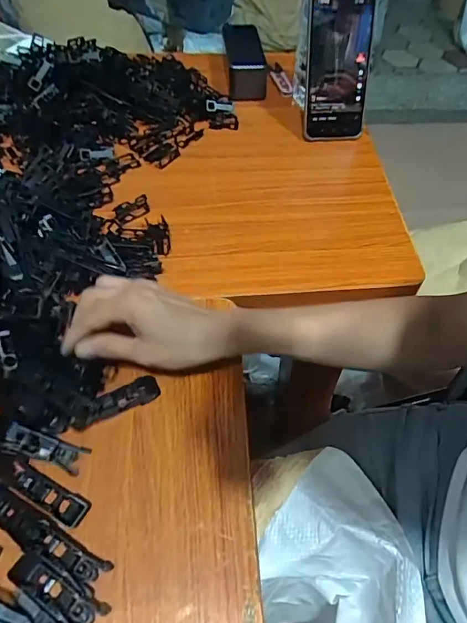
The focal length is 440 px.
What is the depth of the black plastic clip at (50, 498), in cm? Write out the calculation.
Opposite edges: (11, 471), (84, 518)
True size ≈ 6.2 cm
Size in pixels = √((84 - 11)² + (518 - 471)²) = 87 px
Distance from the camera = focal length × true size / size in pixels = 440 × 6.2 / 87 = 31.4 cm
